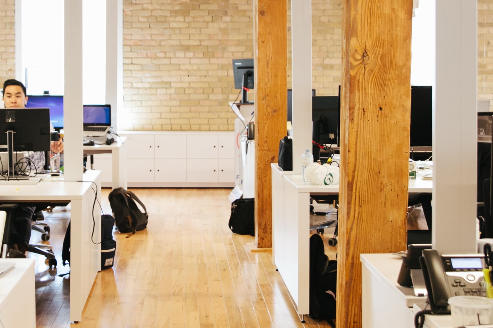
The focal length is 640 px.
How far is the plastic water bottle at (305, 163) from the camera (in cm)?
382.0
